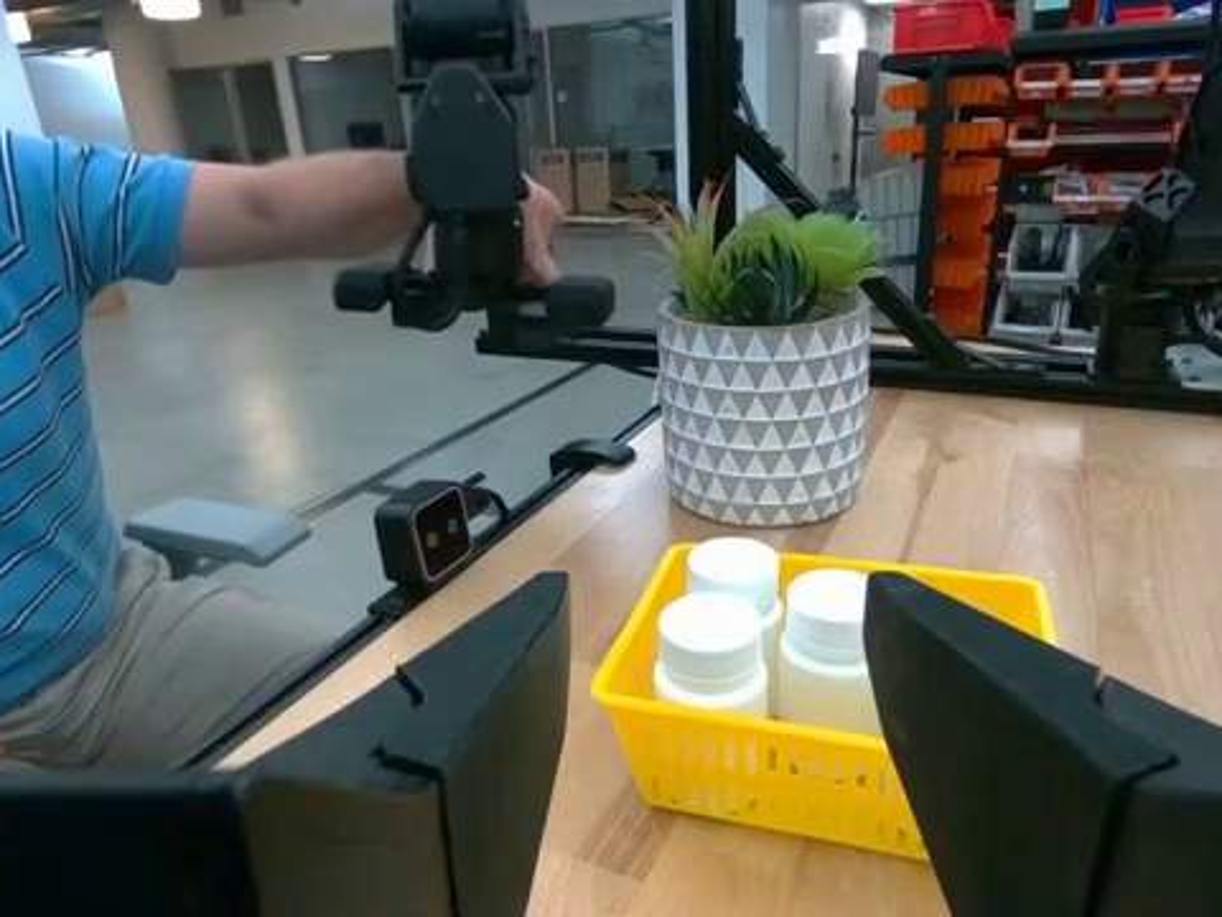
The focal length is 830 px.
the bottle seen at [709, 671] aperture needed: 1.3 inches
